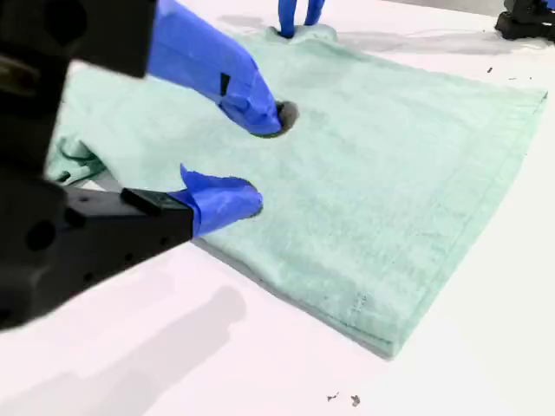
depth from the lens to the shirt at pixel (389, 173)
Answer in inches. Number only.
10.5

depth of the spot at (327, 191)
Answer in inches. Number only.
10.0

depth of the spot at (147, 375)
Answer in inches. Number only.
6.8

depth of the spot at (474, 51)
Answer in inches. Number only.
16.9

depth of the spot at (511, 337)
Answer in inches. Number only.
7.1

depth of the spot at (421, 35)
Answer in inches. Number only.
18.8

